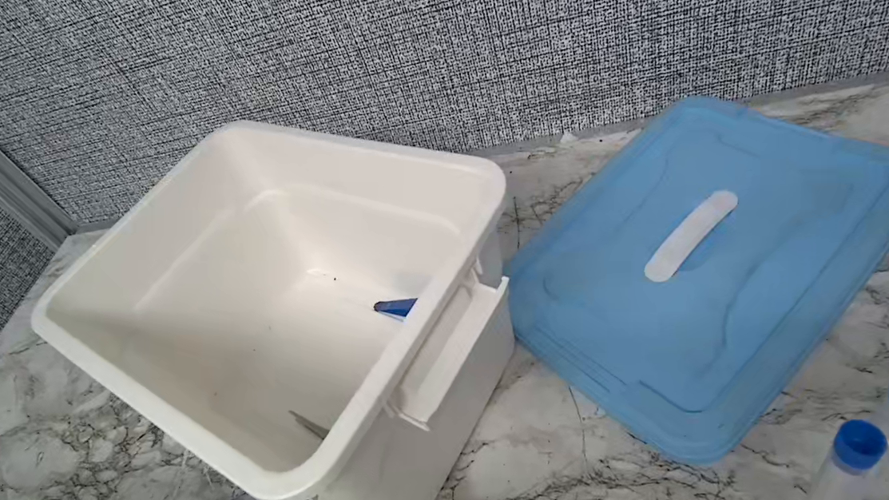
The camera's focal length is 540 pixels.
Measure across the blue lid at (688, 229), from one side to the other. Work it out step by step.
True span ≈ 24.4 cm
Edges: (607, 165), (823, 335)
Span in the image = sqrt((823 - 607)^2 + (335 - 165)^2) = 275 px
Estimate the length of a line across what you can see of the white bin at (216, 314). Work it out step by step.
True span ≈ 23.8 cm
Edges: (203, 460), (378, 143)
Span in the image = sqrt((378 - 203)^2 + (460 - 143)^2) = 362 px
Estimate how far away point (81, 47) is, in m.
0.658
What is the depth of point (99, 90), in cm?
70.1
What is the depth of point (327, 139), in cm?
44.0
